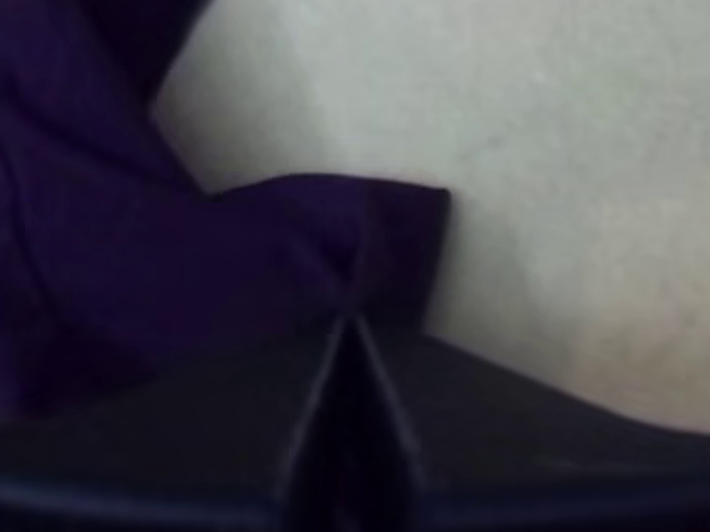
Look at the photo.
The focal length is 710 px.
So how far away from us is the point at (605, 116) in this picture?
I'd say 12.3 cm.
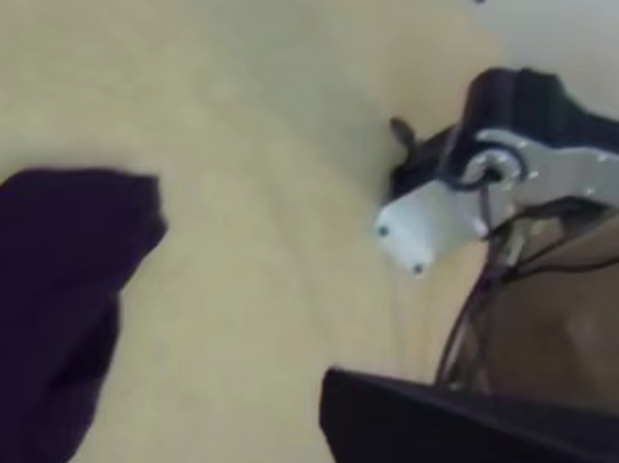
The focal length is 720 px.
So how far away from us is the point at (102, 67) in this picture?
I'd say 40.3 cm.
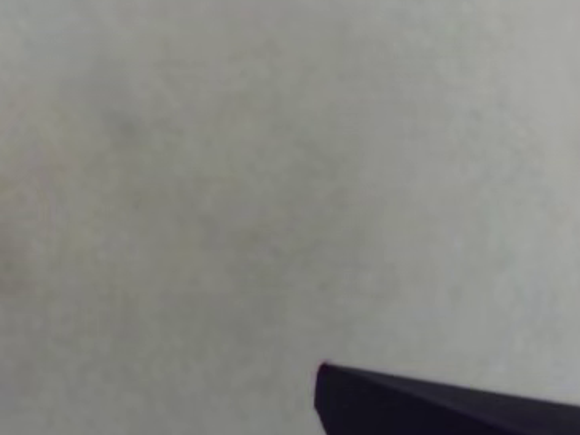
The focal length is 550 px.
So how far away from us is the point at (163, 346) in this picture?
I'd say 15.3 cm.
